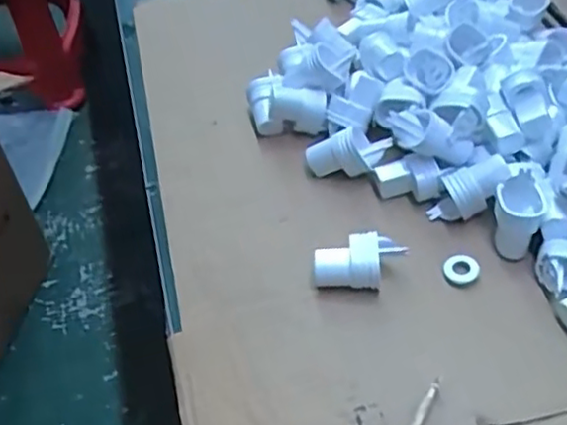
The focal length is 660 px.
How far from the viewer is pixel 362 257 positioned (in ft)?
1.421

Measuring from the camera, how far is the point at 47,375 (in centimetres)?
122.1

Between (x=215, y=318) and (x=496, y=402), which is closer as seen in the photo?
(x=496, y=402)

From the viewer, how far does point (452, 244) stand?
0.471 m

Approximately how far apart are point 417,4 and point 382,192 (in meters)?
0.219

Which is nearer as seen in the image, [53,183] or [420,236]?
[420,236]

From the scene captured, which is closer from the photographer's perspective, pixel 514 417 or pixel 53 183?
pixel 514 417

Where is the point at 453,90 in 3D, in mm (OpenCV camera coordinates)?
(124, -89, 481)

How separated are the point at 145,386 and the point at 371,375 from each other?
0.843 meters

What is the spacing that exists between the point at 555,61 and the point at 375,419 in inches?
12.63

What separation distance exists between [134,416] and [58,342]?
0.242 m

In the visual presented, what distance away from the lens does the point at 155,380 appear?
1.170 meters

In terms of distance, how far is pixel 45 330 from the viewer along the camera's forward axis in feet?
4.219

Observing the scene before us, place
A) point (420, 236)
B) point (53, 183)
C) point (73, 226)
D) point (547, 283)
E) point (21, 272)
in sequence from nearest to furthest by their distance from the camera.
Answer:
point (547, 283)
point (420, 236)
point (21, 272)
point (73, 226)
point (53, 183)

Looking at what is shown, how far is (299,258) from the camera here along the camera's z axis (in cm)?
46.8

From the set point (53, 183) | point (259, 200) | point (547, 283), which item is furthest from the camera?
point (53, 183)

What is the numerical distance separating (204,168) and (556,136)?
0.924ft

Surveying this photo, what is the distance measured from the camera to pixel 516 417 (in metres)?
0.383

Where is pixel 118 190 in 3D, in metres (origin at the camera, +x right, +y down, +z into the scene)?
(-0.391, -0.053, 1.570)

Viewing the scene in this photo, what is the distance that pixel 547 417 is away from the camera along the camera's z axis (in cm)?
38.3

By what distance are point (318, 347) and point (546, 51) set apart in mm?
295

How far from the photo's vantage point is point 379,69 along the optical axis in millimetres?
514

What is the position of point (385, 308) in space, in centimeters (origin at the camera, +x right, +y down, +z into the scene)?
(6.7, 6.3, 43.4)
